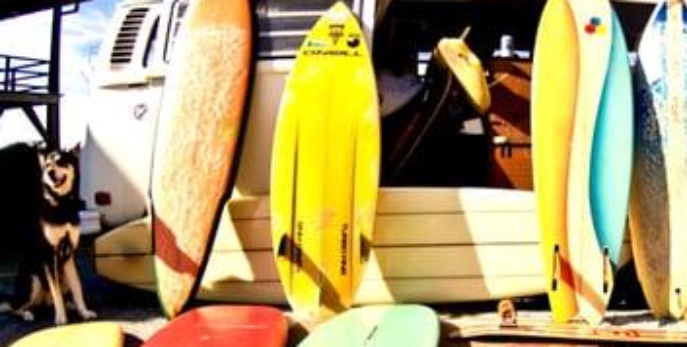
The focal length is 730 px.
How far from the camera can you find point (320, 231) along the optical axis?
176 inches

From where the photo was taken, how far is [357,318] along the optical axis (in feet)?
13.0

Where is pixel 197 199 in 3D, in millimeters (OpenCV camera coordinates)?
(-905, 168, 4667)

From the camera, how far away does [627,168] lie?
4362mm

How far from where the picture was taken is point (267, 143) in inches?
201

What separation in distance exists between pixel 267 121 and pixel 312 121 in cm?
54

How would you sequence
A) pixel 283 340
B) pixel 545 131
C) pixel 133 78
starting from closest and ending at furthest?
pixel 283 340
pixel 545 131
pixel 133 78

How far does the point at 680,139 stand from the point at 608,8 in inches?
39.2

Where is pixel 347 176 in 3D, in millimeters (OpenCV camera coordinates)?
(29, 20, 4553)

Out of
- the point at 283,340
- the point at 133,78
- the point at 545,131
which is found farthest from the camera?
the point at 133,78

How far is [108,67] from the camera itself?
18.9 feet

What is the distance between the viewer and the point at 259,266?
191 inches

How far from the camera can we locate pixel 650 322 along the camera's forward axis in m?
4.28

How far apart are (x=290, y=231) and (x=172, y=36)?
1.97 meters

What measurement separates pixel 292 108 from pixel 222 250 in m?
1.04

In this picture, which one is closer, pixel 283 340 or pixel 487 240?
pixel 283 340

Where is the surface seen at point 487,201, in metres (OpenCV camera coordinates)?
(0.93, 0.18, 4.65)

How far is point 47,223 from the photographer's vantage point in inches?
179

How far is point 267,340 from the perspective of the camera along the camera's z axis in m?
3.79

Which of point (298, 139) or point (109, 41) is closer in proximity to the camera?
point (298, 139)

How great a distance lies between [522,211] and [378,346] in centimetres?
155

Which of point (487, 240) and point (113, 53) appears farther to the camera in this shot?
point (113, 53)

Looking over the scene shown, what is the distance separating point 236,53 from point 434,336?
8.10 feet
